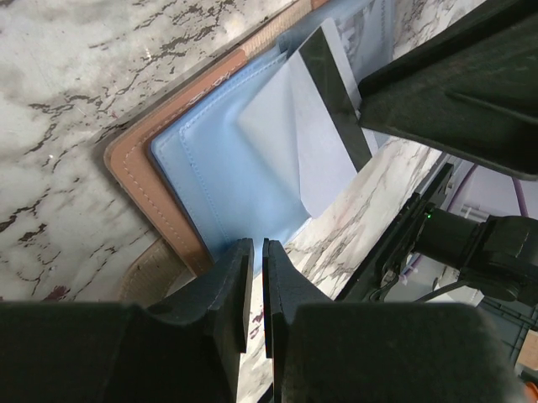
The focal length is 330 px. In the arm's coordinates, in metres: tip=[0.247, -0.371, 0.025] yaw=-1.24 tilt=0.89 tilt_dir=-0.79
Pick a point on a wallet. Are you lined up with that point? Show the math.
Wallet: pixel (202, 176)
Spot straight below the gripper: (252, 244)
Error right in the picture: about -0.026 m
Error up in the picture: about 0.045 m
Picture right, in the arm's axes = (cos(yaw), sin(yaw)) = (cos(-1.24), sin(-1.24)) = (0.325, -0.946)
Picture up, in the arm's axes = (-sin(yaw), cos(yaw)) = (0.946, 0.325)
Move = error right * picture right + error up * picture up = -0.026 * (0.325, -0.946) + 0.045 * (0.946, 0.325) = (0.034, 0.039) m
New position = tip + move = (0.247, -0.371) + (0.034, 0.039) = (0.281, -0.332) m
Length of the move = sqrt(0.034^2 + 0.039^2) = 0.052 m
Lined up (within 0.02 m)? 0.052 >= 0.02, so no
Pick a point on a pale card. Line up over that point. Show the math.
Pale card: pixel (311, 143)
Spot straight below the gripper: (252, 244)
Error right in the picture: about 0.034 m
Error up in the picture: about 0.041 m
Picture right, in the arm's axes = (cos(yaw), sin(yaw)) = (cos(-1.24), sin(-1.24)) = (0.325, -0.946)
Picture up, in the arm's axes = (-sin(yaw), cos(yaw)) = (0.946, 0.325)
Move = error right * picture right + error up * picture up = 0.034 * (0.325, -0.946) + 0.041 * (0.946, 0.325) = (0.050, -0.019) m
New position = tip + move = (0.247, -0.371) + (0.050, -0.019) = (0.297, -0.390) m
Length of the move = sqrt(0.050^2 + (-0.019)^2) = 0.053 m
Lined up before the move (within 0.02 m)? 0.053 >= 0.02, so no
